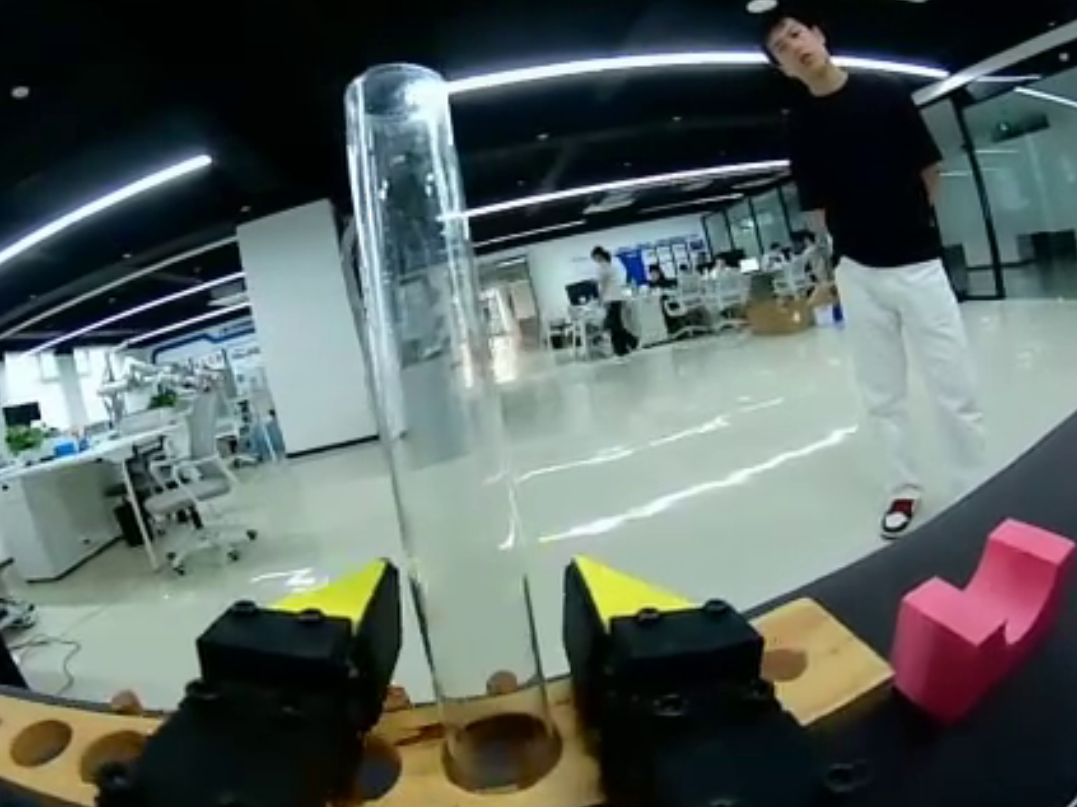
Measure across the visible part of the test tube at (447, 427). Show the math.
Physical span ≈ 2.2 cm
Endpoints: (386, 438), (499, 419)
Apparent span = √((499 − 386)² + (438 − 419)²) = 115 px
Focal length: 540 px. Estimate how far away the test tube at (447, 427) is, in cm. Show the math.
Depth = focal length × physical span / apparent span = 540 × 2.2 / 115 = 10.3 cm
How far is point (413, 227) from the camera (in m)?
0.107
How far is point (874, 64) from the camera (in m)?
3.426
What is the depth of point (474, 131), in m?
4.414
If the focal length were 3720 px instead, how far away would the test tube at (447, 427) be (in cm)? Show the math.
Depth = focal length × physical span / apparent span = 3720 × 2.2 / 115 = 71.2 cm
